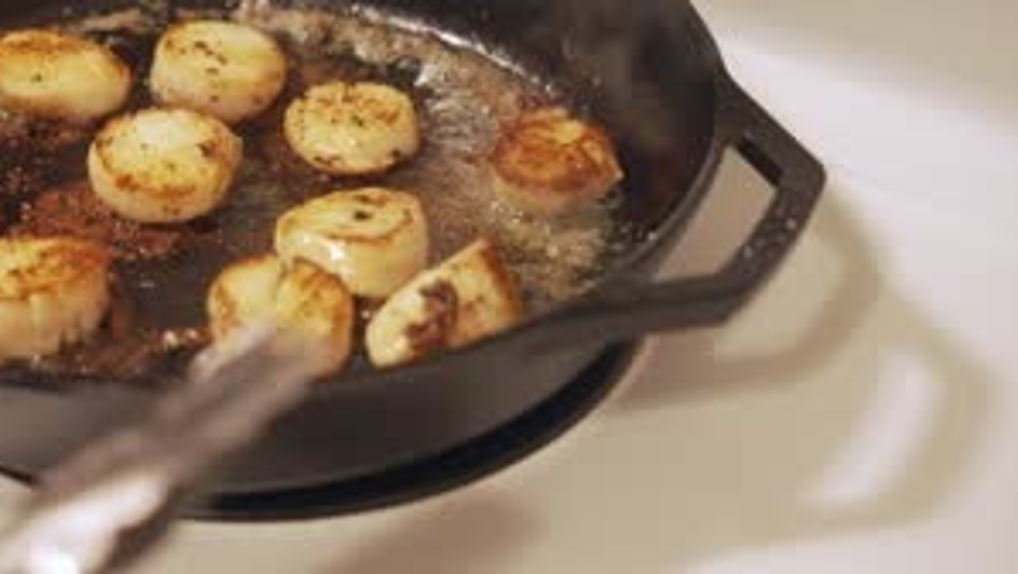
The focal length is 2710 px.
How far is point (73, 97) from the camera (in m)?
0.813
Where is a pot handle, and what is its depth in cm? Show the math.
Pixel: (736, 268)
Edges: (555, 343), (804, 148)
Apparent size = √((804 − 555)² + (343 − 148)²) = 316 px
True size ≈ 7.8 cm
Depth = focal length × true size ÷ apparent size = 2710 × 7.8 ÷ 316 = 66.9 cm
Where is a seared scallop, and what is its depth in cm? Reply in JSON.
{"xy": [25, 298], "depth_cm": 71.1}
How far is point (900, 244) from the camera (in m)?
0.791
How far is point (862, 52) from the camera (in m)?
0.821
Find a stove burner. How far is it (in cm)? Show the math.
Pixel: (435, 466)
Edges: (193, 517), (637, 353)
Apparent size = √((637 − 193)² + (517 − 353)²) = 473 px
True size ≈ 12.3 cm
Depth = focal length × true size ÷ apparent size = 2710 × 12.3 ÷ 473 = 70.5 cm
